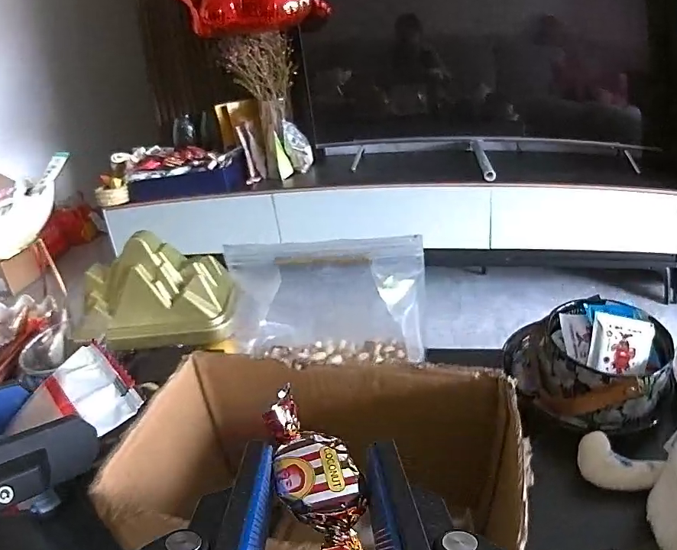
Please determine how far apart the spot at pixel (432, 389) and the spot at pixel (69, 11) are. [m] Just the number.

3.39

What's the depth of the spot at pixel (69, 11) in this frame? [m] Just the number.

2.42

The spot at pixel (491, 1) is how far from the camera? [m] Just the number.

1.26

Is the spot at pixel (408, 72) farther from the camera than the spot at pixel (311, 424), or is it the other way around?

spot at pixel (408, 72)

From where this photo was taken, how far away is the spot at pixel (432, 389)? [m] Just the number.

0.30

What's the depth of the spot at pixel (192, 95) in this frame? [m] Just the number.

1.65

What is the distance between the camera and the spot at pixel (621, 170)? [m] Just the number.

1.29

